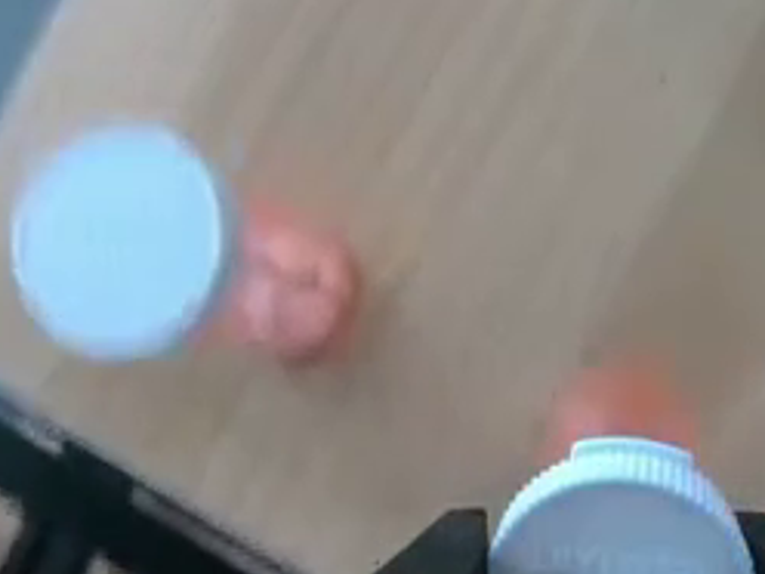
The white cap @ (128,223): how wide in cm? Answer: 2.7 cm
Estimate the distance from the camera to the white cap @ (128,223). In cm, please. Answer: 11.4 cm
